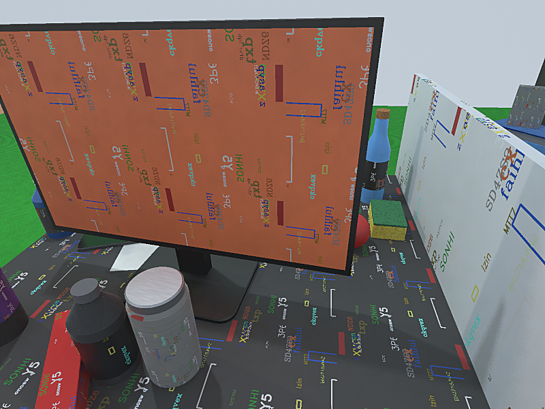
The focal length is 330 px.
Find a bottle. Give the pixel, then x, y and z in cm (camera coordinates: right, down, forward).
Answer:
(102, 334), at (-20.5, 15.6, 39.5)

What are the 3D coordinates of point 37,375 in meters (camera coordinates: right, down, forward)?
(-0.325, 0.237, 0.453)

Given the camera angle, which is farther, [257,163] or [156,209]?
[156,209]

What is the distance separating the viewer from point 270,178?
45.8 centimetres

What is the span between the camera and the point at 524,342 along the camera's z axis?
1.141 ft

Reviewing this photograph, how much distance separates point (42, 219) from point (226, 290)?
1.496 ft

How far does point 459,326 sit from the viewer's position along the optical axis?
0.50 meters

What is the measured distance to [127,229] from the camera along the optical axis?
584 mm

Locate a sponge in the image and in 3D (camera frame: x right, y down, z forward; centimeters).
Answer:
[387, 219], at (24.6, 3.3, 70.2)

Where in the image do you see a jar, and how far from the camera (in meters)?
[164,325], 0.373 meters

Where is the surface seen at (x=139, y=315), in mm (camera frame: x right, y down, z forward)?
(-149, 125, 368)

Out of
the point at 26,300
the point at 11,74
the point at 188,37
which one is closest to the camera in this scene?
the point at 188,37

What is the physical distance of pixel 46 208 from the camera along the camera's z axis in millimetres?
614

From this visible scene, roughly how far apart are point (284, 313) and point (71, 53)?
49.0cm

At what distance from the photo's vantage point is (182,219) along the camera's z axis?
1.766 feet

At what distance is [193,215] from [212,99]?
194 millimetres

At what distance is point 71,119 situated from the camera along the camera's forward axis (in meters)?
0.50

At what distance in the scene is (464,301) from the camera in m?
0.49

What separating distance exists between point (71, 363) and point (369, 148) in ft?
2.28

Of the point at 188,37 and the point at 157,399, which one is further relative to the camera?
the point at 157,399
